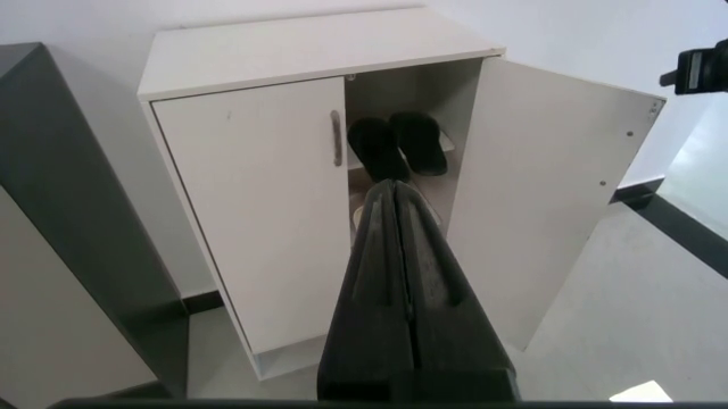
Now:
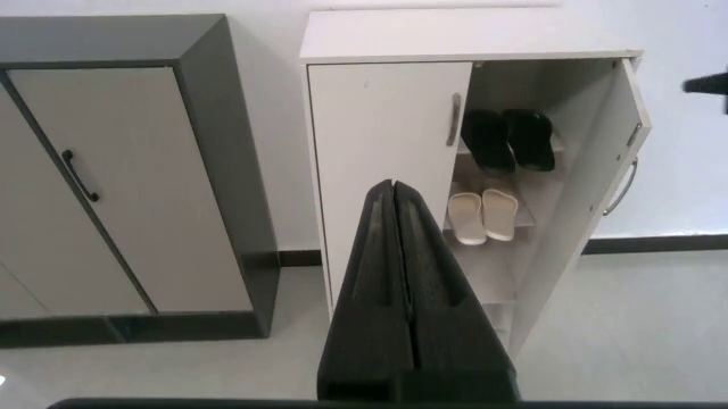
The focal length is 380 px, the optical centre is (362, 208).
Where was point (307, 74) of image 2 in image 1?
[153, 112]
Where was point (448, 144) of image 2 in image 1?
[337, 164]
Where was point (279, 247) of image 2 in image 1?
[182, 294]
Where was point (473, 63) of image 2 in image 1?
[345, 77]
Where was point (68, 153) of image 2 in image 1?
out of view
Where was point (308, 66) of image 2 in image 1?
[152, 103]
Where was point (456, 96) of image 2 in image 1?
[334, 113]
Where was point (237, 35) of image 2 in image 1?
[65, 66]
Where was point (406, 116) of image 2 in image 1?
[284, 142]
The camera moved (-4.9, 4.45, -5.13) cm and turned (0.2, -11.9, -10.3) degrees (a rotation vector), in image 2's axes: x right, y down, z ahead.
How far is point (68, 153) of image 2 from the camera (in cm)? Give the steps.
Same point in image 1: out of view, so can't triangulate
Depth ≈ 60.9 cm
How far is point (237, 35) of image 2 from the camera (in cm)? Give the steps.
Same point in image 1: (65, 66)
Lens distortion: small
Corrected for the turn = (65, 66) rotated by (-0.2, 11.9, 10.3) degrees = (201, 46)
Disparity in x = 201 − 237 = -36 px
Pixels from centre = 201 − 362 = -161 px
Depth = (focal length × move right − pixels from centre × move ahead) / disparity = (380 × (-4.9) − (-161) × (-5.13)) / (-36) = (-1862 − 825.93) / (-36) = -2687.93 / (-36) = 74.7 cm
